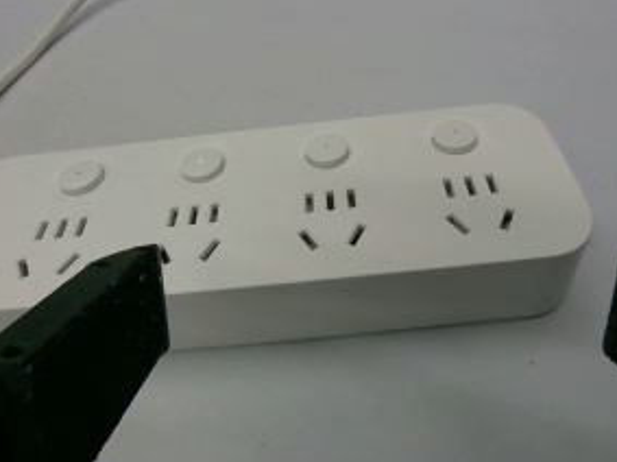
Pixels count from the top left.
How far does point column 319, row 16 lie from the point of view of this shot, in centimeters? 27.6cm or so.
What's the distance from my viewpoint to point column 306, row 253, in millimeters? The depth is 133mm.
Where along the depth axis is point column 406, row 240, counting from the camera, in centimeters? Looks like 13.1cm.
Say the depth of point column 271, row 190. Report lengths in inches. Close to 5.9in.
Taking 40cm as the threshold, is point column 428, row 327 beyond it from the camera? Nope
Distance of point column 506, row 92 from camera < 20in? Yep
